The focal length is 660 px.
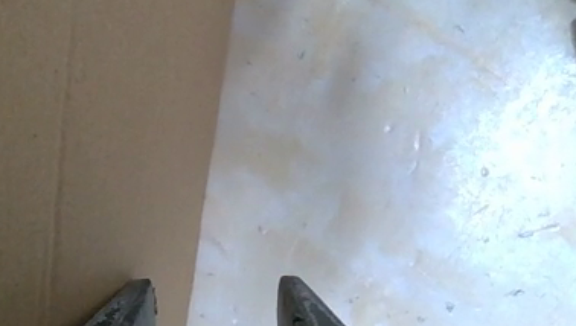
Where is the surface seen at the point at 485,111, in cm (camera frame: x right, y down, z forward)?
(4.9, -1.3, 17.2)

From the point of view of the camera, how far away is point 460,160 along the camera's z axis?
176 millimetres

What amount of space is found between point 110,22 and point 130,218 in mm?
49

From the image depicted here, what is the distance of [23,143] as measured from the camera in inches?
4.32

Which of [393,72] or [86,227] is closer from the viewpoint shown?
[86,227]

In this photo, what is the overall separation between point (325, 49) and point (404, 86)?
0.02 meters

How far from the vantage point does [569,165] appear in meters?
0.17

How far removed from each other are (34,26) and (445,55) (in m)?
0.10

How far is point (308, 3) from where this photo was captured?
0.17m

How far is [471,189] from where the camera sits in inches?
7.01

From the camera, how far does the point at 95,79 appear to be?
0.417ft

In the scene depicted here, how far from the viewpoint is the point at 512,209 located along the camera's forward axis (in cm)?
17.8

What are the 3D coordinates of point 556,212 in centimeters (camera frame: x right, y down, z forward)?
(6.9, 1.3, 17.6)

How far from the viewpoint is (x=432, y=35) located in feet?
0.55

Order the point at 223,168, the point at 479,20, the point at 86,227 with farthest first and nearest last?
the point at 223,168 > the point at 479,20 > the point at 86,227

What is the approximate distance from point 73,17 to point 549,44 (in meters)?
0.11

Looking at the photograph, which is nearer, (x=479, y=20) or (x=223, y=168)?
(x=479, y=20)

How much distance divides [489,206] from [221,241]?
2.95 inches

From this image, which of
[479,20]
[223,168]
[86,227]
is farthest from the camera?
[223,168]

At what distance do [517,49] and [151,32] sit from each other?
0.290ft

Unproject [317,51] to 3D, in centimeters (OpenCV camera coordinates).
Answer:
(0.7, -2.9, 17.3)

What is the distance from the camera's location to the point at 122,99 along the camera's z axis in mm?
139

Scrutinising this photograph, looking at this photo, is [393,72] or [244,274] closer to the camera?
[393,72]
